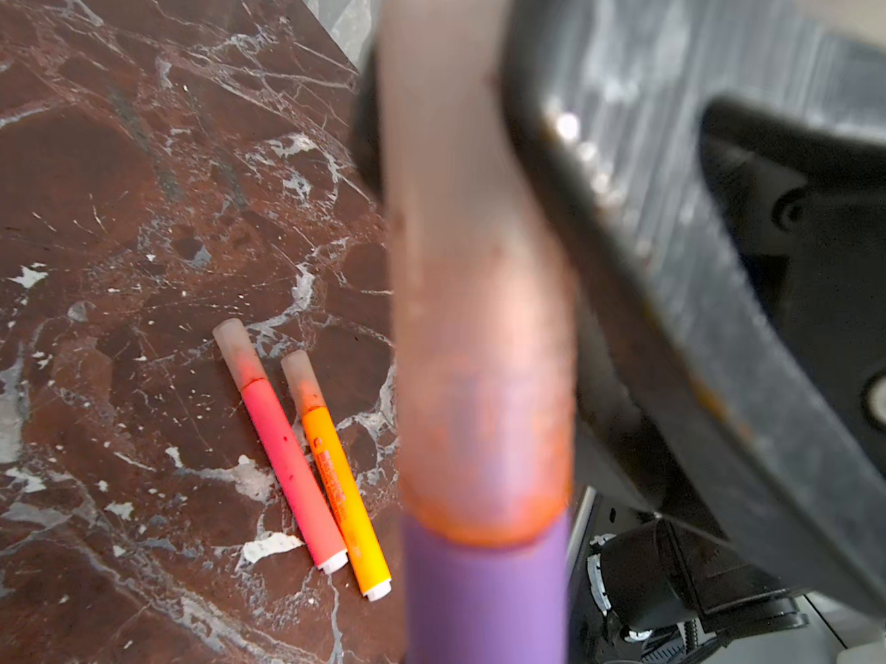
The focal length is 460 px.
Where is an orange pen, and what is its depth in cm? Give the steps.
Location: (316, 420)
Endpoints: (291, 353), (381, 597)
Size in pixels = sqrt((381 - 291)**2 + (597 - 353)**2) = 260 px
True size ~ 13.6 cm
Depth = focal length * true size / size in pixels = 460 * 13.6 / 260 = 24.1 cm
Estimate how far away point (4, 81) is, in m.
0.24
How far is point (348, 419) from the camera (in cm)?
28.3
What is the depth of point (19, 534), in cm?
16.3
